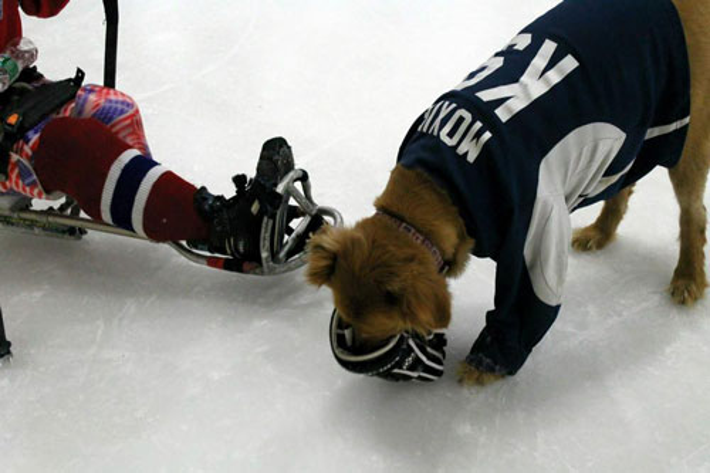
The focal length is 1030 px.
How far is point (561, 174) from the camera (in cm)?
173.2
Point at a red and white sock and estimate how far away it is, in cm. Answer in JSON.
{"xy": [117, 181], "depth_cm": 195.8}
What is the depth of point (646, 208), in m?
2.38
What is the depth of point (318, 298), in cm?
210.0
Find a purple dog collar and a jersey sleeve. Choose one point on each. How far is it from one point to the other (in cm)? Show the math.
Purple dog collar: at (416, 239), depth ≈ 168.7 cm
Jersey sleeve: at (526, 289), depth ≈ 178.4 cm
Offset in the image plane ≈ 21.3 cm
Depth offset = 178.4 - 168.7 = 9.7 cm
Distance = √(offset in the image plane² + depth offset²) = √(21.3² + 9.7²) = 23.4 cm
